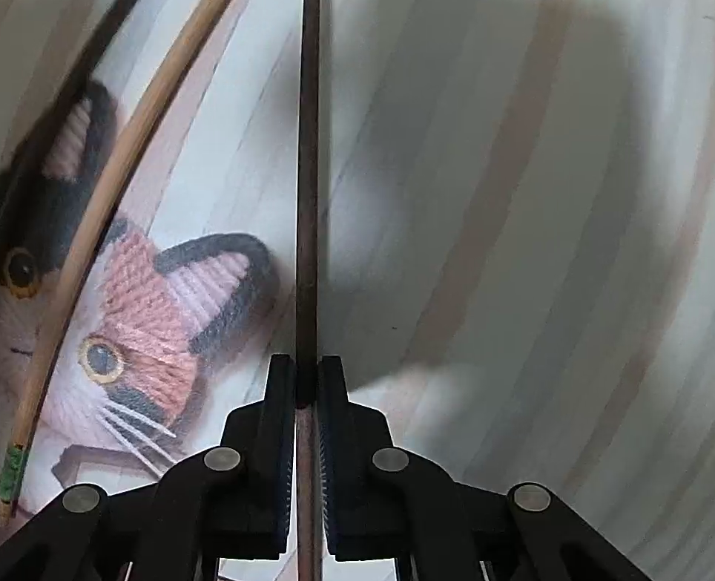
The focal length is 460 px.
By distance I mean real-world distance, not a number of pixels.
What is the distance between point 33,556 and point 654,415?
0.200 meters

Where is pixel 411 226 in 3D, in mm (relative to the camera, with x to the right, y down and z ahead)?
(15, -18, 126)

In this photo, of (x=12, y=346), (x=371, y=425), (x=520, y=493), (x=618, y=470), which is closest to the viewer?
(x=520, y=493)

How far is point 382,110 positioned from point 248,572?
16.8 cm

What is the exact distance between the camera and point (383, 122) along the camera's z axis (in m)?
0.119

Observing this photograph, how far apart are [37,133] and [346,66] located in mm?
96

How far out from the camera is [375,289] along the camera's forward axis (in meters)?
0.129

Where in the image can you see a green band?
(11, 467)

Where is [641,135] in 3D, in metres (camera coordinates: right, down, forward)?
(0.099, -0.050, 0.128)

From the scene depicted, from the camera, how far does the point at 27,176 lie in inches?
4.33

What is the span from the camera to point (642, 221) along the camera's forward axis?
0.441ft

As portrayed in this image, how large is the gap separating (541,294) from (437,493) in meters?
0.085

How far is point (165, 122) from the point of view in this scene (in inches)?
4.42

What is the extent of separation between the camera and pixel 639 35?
0.121 meters

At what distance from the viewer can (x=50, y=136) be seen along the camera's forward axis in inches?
4.27

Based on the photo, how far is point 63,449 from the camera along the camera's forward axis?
13.0 cm

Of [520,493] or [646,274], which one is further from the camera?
[646,274]

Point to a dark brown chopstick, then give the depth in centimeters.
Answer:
(309, 163), 11.9 centimeters

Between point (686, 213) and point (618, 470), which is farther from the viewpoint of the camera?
point (618, 470)
